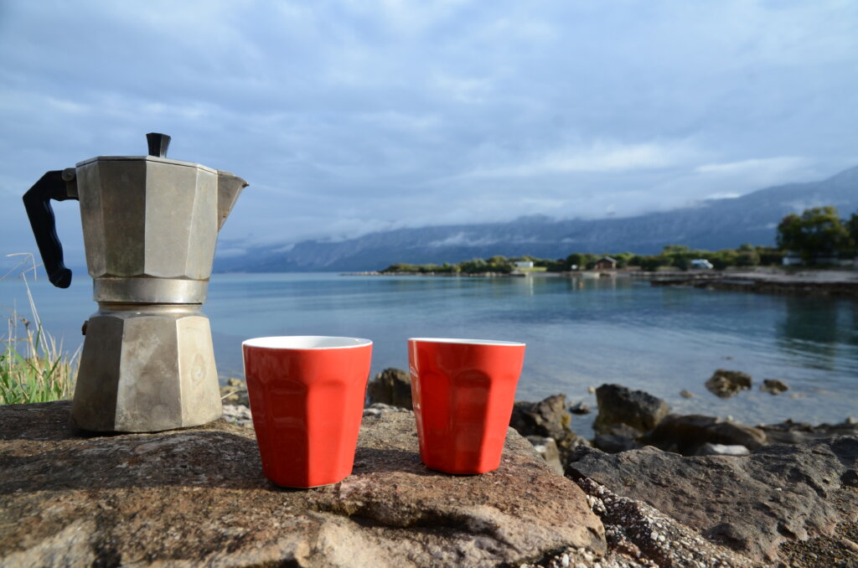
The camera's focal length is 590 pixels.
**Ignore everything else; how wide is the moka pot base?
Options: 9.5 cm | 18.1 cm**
9.5 cm

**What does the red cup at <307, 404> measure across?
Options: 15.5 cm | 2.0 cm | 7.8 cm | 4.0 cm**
7.8 cm

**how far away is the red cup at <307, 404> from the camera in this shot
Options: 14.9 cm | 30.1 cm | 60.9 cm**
30.1 cm

